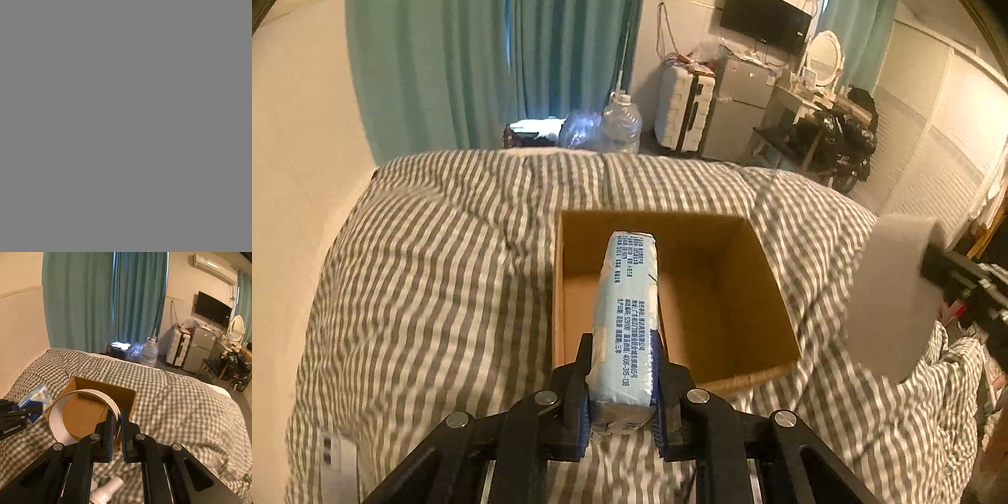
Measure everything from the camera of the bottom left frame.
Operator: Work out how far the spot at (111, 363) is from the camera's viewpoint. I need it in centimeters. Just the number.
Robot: 63.4
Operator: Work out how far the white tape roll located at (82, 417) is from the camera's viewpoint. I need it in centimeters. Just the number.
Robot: 38.6
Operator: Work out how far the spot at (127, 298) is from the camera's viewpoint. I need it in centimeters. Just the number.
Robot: 189.4
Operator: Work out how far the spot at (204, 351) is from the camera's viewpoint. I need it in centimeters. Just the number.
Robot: 161.8
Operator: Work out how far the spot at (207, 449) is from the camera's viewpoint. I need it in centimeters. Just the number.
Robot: 23.0
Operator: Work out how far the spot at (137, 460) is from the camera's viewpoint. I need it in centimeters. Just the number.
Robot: 6.5
